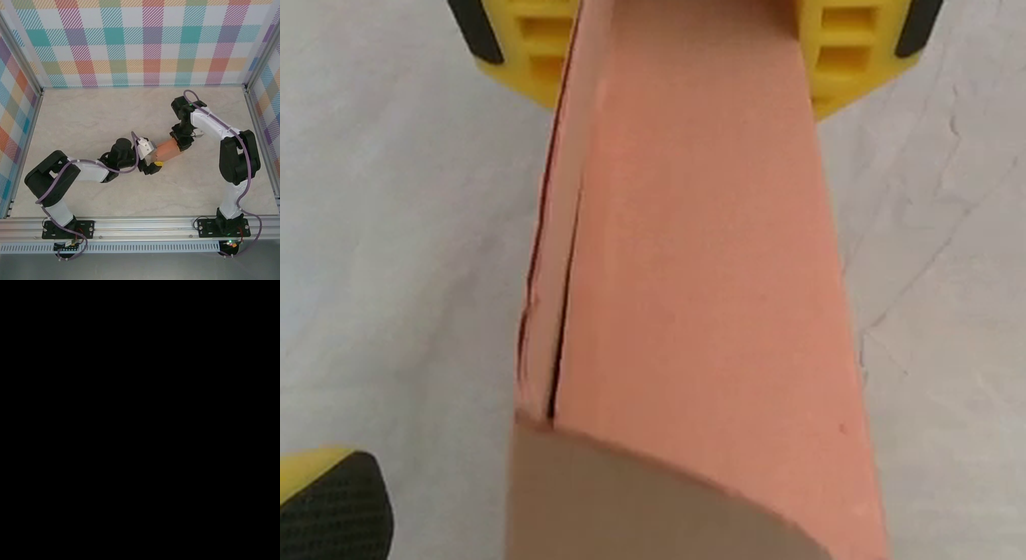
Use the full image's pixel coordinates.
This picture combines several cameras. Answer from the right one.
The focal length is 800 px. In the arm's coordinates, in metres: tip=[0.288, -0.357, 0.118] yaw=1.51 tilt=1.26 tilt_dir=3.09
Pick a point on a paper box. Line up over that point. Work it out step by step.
Paper box: at (702, 313)
Spot straight below the gripper: (768, 493)
Offset right in the image ≈ -0.007 m
Offset up in the image ≈ 0.017 m
Image right, in the arm's axes = (cos(yaw), sin(yaw)) = (cos(1.51), sin(1.51)) = (0.061, 0.998)
Image up, in the arm's axes = (-sin(yaw), cos(yaw)) = (-0.998, 0.061)
Move = offset right × image right + offset up × image up = -0.007 × (0.061, 0.998) + 0.017 × (-0.998, 0.061) = (-0.017, -0.006) m
New position = tip + move = (0.288, -0.357) + (-0.017, -0.006) = (0.271, -0.363) m
Length of the move = √((-0.017)² + (-0.006)²) = 0.018 m
Lined up before moving (within 0.02 m)? 0.018 < 0.02, so yes
